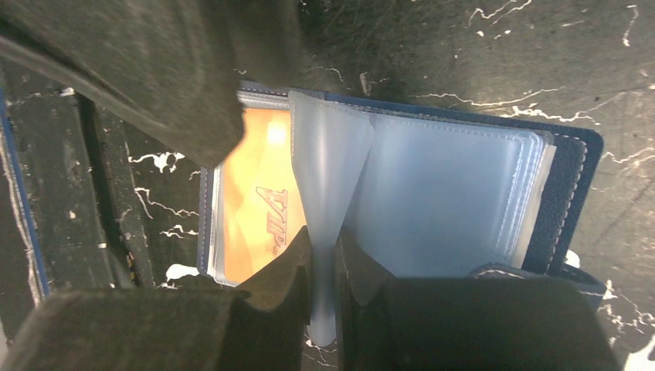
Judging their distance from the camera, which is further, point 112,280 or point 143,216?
point 112,280

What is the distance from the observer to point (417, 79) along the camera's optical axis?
0.445 feet

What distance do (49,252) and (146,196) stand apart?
0.334ft

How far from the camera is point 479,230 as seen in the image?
0.113 metres

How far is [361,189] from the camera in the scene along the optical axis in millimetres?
129

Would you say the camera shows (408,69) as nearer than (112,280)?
Yes

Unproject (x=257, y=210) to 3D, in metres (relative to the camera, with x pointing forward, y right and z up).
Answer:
(0.152, -0.032, -0.010)

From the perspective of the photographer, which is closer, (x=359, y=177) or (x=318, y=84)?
(x=359, y=177)

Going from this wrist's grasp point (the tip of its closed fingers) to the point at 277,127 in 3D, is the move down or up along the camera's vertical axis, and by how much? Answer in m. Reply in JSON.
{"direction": "up", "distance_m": 0.043}

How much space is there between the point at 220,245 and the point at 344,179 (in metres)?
0.085

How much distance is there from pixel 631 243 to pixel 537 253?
0.047 m

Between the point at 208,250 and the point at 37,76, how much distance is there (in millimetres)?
156

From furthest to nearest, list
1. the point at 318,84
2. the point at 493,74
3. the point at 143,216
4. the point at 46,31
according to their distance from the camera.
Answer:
the point at 143,216, the point at 318,84, the point at 493,74, the point at 46,31

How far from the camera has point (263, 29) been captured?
0.318 ft

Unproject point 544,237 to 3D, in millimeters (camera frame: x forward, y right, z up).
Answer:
(105, 69, -15)

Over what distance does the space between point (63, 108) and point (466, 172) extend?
0.231 metres

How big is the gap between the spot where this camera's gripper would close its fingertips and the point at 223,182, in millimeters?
47

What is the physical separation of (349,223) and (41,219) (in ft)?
0.727

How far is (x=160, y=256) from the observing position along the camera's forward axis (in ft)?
0.636

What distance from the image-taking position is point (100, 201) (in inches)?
8.17

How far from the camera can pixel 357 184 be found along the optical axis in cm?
12.8

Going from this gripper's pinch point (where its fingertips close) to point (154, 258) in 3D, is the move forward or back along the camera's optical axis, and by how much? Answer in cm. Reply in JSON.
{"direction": "forward", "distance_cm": 4.6}

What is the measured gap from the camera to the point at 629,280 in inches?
4.85

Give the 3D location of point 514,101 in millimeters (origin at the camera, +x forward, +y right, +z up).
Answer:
(126, 71, 33)

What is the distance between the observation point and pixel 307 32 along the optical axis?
146 mm

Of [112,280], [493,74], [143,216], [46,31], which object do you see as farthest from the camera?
[112,280]

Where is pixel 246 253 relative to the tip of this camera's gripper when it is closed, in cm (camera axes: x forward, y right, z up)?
(1.7, -3.3, -1.5)
